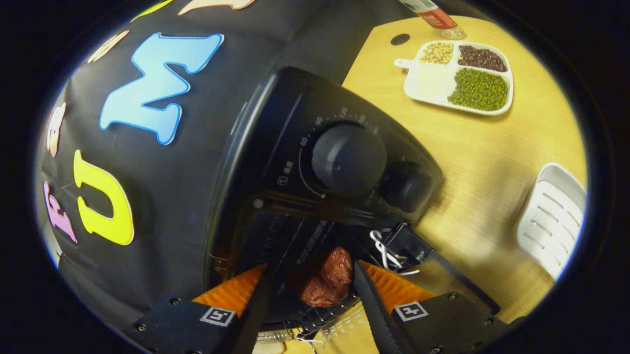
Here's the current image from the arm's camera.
**Question:** Quick check: how far is the surface at (418,289) from the surface at (369,286)?
**Answer:** The real-world distance between the surface at (418,289) and the surface at (369,286) is approximately 3.4 centimeters.

**Question:** how far is the surface at (426,197) from the surface at (399,152) in real life
**Answer:** The surface at (426,197) lies at a distance from the surface at (399,152) of about 4.5 centimeters.

**Question:** Distance of the surface at (386,148) from the lens?
**Answer:** The surface at (386,148) sits 10.4 centimeters from the camera.

**Question:** Could you check if the surface at (426,197) is closer to the camera than 6 centimeters? True or false?
**Answer:** False

**Question:** Distance of the surface at (418,289) from the lens?
**Answer:** The distance between the lens and the surface at (418,289) is 8.2 centimeters.

**Question:** Is the surface at (414,161) at less than 8 centimeters from the camera? True or false?
**Answer:** False

